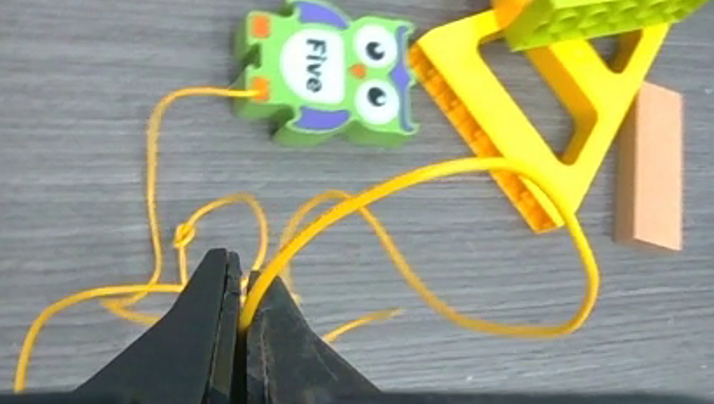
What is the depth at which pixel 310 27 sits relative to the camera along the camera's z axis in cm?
28.6

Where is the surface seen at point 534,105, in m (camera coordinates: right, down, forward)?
(0.077, -0.043, 0.347)

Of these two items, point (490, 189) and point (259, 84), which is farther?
point (490, 189)

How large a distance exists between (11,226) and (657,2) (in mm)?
273

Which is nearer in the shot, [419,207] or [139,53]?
[139,53]

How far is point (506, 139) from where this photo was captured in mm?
316

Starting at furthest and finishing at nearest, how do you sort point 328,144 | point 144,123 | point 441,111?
1. point 441,111
2. point 328,144
3. point 144,123

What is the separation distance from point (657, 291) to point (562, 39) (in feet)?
0.390

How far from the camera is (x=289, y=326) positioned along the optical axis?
11.0 centimetres

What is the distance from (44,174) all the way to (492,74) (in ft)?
0.639

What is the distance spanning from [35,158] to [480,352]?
7.27 inches

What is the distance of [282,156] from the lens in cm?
29.0

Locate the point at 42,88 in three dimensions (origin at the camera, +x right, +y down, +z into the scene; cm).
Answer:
(-11.2, -4.1, 25.6)

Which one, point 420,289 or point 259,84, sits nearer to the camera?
point 259,84

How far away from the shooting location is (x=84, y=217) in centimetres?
25.3

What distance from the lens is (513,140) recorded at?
318mm

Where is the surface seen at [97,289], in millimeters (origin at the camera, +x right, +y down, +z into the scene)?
(-89, 30, 250)

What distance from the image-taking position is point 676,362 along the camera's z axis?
13.73 inches

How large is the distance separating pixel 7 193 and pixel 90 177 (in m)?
0.028

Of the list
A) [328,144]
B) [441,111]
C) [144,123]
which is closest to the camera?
[144,123]

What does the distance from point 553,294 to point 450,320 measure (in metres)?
0.052

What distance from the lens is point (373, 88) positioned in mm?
292

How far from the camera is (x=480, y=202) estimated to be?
32.4 centimetres
